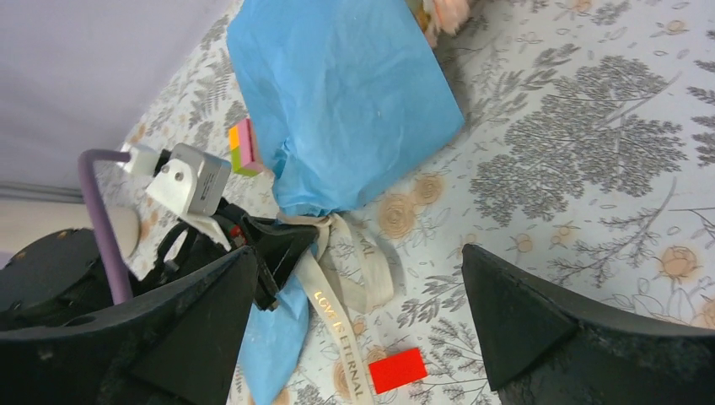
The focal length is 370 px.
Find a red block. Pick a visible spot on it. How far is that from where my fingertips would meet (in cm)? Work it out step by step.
Where the fingertips would meet: pixel (359, 251), depth ~ 14.9 cm
Red block: pixel (398, 370), depth ~ 31.3 cm
Forward = object depth - fingertip depth = 31.3 - 14.9 = 16.4 cm
Right of the fingertips ~ 3.3 cm
Down from the fingertips ~ 12.3 cm
Distance = sqrt(forward**2 + right**2 + down**2) = sqrt(16.4**2 + 3.3**2 + 12.3**2) = 20.8 cm
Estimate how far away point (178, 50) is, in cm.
65.4
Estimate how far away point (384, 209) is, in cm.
36.7
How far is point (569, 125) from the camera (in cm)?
27.8
